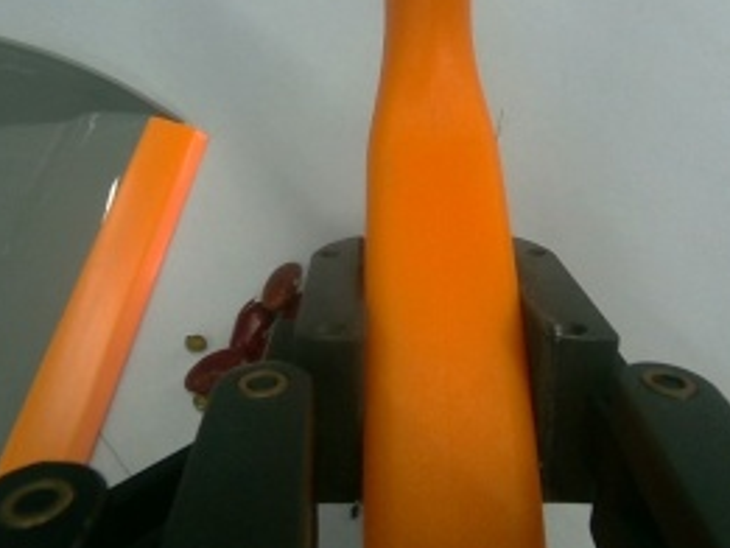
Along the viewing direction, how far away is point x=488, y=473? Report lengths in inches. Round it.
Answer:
roughly 3 in
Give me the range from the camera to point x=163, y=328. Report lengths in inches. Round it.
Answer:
roughly 6 in
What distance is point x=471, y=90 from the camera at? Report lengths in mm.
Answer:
roughly 114 mm
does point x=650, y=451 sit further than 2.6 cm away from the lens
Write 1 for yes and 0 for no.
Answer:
1
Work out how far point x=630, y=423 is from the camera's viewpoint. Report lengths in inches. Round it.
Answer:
roughly 3 in
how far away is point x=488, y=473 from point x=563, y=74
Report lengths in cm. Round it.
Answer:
roughly 15 cm
